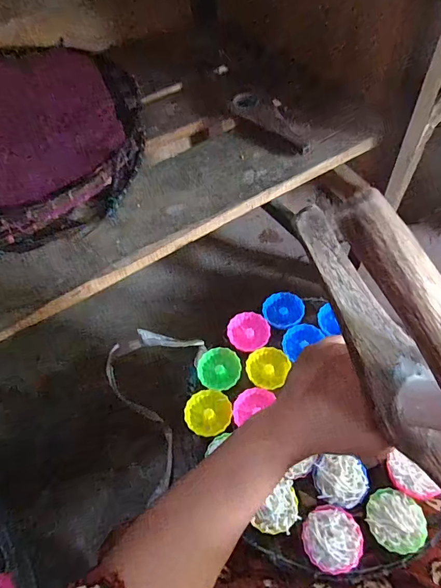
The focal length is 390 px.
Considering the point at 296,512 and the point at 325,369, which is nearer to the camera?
the point at 325,369

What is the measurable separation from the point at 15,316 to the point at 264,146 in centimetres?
38.2

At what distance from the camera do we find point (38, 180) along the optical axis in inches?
18.54

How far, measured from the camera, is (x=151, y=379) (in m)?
0.861

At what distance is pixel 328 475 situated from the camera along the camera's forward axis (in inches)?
17.69

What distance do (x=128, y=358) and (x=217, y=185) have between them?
0.481 meters

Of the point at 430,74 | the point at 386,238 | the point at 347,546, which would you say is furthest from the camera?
the point at 430,74

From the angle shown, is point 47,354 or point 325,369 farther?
point 47,354

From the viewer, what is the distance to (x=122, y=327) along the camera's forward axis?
945 mm

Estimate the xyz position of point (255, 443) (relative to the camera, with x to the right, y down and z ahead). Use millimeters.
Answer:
(26, 114, 295)

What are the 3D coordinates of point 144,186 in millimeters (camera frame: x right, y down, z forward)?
(-99, -140, 506)

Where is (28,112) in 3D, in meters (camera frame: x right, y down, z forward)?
(-0.268, -0.253, 0.543)

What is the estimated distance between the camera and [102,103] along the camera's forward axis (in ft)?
1.786

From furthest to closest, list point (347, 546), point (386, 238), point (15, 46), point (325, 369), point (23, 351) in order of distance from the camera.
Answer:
1. point (23, 351)
2. point (15, 46)
3. point (347, 546)
4. point (325, 369)
5. point (386, 238)

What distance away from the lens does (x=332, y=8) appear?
0.559 m

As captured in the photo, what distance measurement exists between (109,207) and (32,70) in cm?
28.8

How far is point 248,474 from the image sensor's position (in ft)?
0.948

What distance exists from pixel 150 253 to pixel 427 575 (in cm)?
47.5

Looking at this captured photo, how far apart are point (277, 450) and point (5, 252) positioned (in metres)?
0.370

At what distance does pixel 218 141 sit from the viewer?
55.2cm

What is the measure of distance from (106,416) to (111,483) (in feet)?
0.406

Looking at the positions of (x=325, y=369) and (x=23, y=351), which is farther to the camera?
(x=23, y=351)

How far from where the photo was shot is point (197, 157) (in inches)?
21.16
